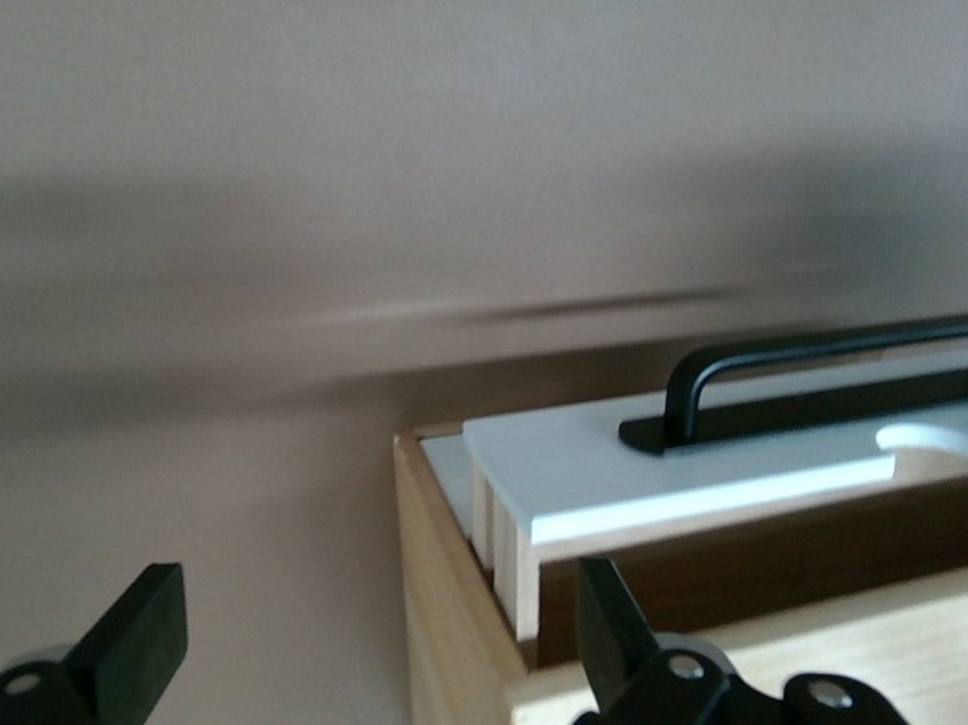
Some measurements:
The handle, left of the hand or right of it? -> Right, no doubt.
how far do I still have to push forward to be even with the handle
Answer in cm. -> 9.1cm in the pointing direction.
